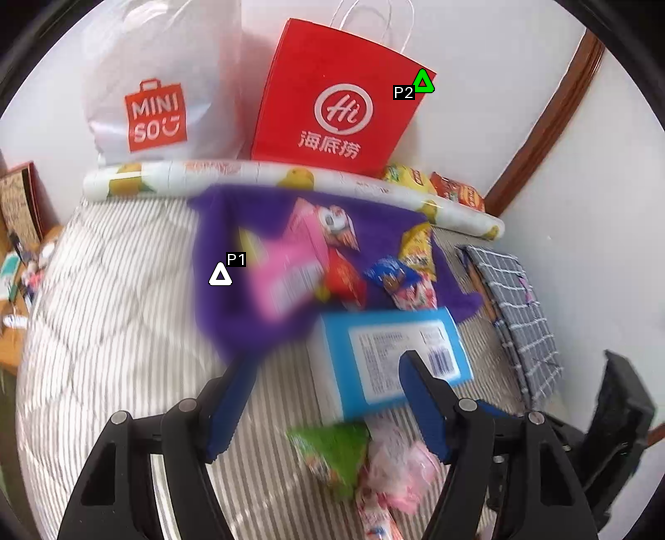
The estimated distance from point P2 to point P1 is 376 millimeters.
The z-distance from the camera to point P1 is 228 millimeters.
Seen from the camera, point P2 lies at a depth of 261 millimeters.
